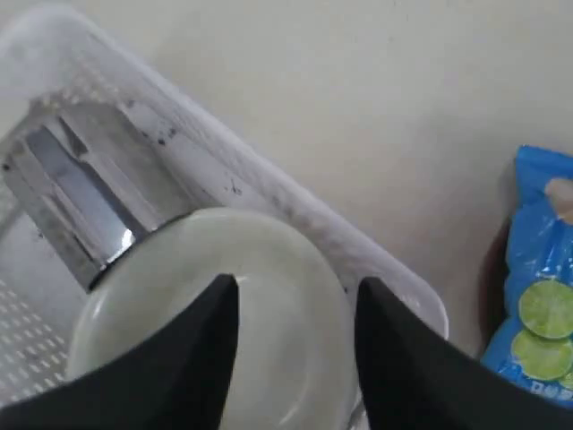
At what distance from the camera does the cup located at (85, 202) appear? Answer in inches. About 7.6 inches
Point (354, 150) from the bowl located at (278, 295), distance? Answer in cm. About 9.3 centimetres
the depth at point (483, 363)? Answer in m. About 0.216 metres
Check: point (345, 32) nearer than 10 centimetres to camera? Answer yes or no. No
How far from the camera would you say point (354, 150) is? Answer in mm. About 257 millimetres
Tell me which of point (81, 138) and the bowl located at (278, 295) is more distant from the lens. The bowl located at (278, 295)
